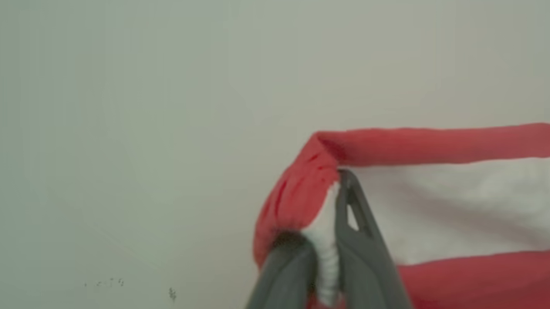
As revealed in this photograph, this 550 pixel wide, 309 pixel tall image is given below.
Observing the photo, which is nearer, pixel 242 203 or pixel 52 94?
pixel 52 94

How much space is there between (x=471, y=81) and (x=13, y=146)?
34.9 centimetres

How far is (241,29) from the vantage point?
24.4cm

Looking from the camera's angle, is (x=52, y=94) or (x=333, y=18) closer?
(x=52, y=94)

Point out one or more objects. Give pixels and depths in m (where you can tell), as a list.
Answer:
- red garment (522, 211)
- pale wall (59, 73): 0.214 m

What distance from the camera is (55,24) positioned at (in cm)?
21.0

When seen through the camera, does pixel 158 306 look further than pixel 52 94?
Yes

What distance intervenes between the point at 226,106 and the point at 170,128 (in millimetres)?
37

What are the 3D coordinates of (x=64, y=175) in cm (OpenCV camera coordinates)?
(-11.8, 1.2, 22.3)

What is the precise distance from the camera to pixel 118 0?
21.8cm

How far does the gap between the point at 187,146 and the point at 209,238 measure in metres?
0.065

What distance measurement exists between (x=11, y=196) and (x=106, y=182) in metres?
0.047

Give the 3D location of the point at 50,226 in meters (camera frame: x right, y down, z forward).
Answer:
(-0.127, 0.042, 0.225)

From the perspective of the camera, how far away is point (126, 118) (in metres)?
0.229

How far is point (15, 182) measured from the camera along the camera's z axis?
21.5cm

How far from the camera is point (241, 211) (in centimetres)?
26.4

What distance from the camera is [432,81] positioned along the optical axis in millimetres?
314

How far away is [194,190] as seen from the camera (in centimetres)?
25.0
